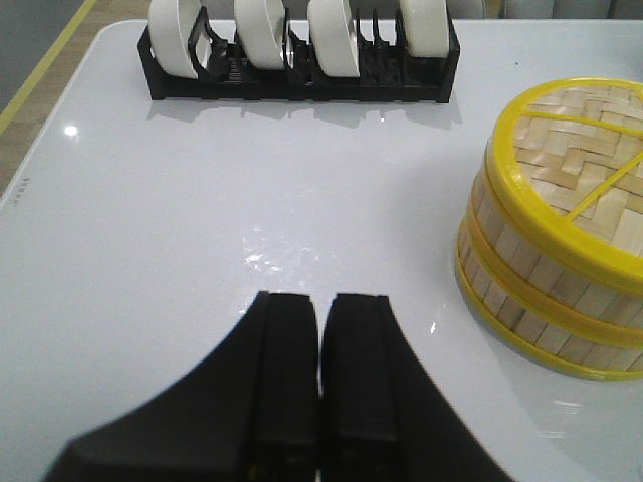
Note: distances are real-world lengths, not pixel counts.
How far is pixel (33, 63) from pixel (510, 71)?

about 214.5 cm

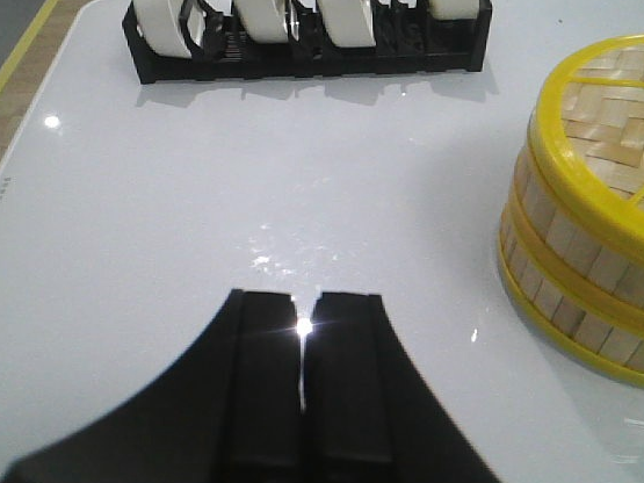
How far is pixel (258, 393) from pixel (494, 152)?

about 52.8 cm

